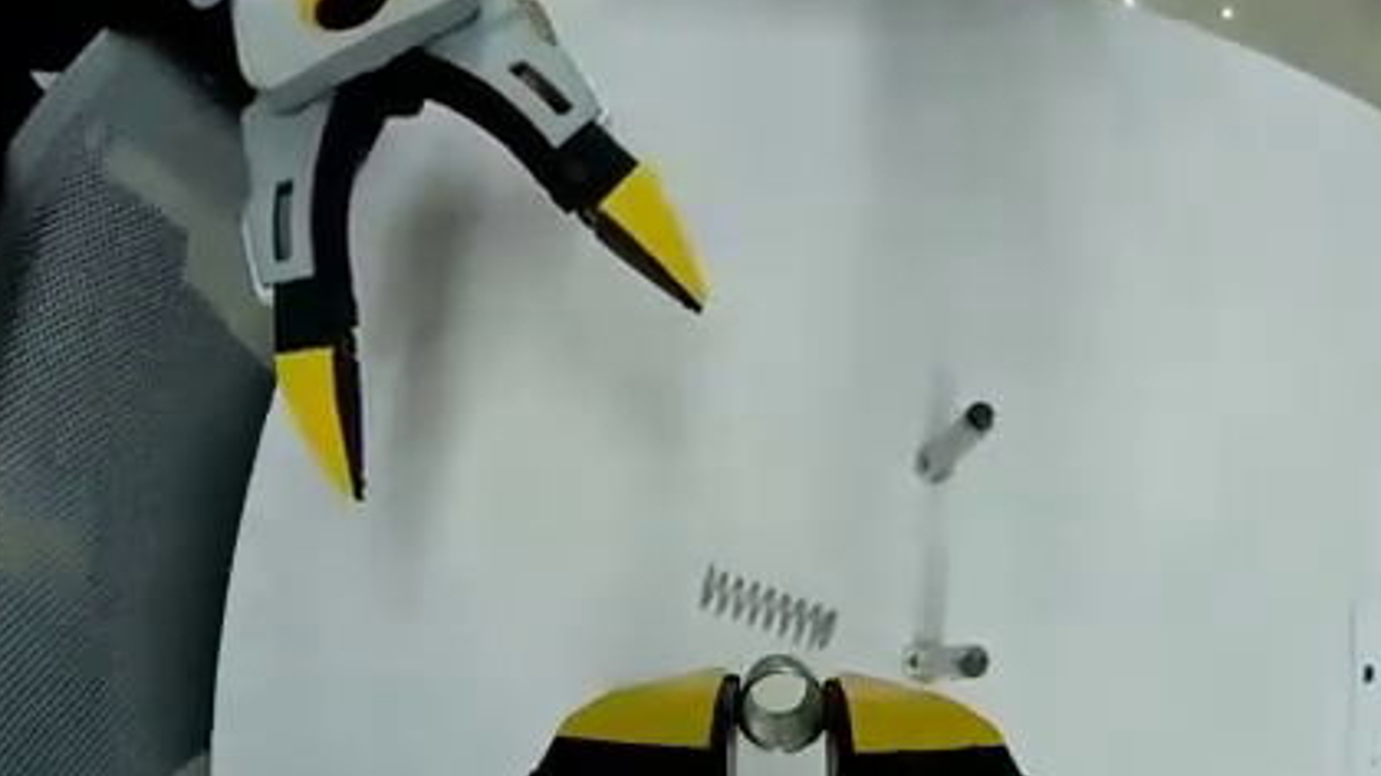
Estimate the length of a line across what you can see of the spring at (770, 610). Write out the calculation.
Actual size ≈ 5.4 cm
Edge pixels: (700, 587), (834, 631)
Apparent size = √((834 - 700)² + (631 - 587)²) = 141 px
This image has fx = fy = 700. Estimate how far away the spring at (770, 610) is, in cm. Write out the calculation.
Depth = focal length · actual size / apparent size = 700 · 5.4 / 141 = 26.8 cm
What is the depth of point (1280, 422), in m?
0.305
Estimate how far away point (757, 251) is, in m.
0.319
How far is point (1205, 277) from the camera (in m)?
0.337
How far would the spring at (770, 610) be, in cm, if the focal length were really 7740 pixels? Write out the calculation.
Depth = focal length · actual size / apparent size = 7740 · 5.4 / 141 = 296.4 cm
